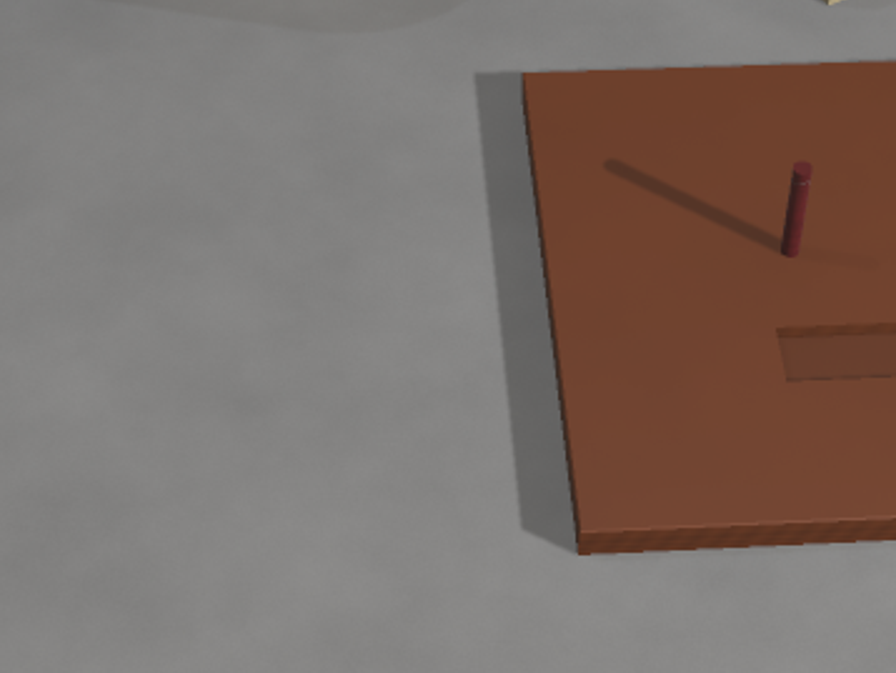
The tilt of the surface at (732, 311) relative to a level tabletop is 0 deg.
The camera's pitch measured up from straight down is 42 deg.
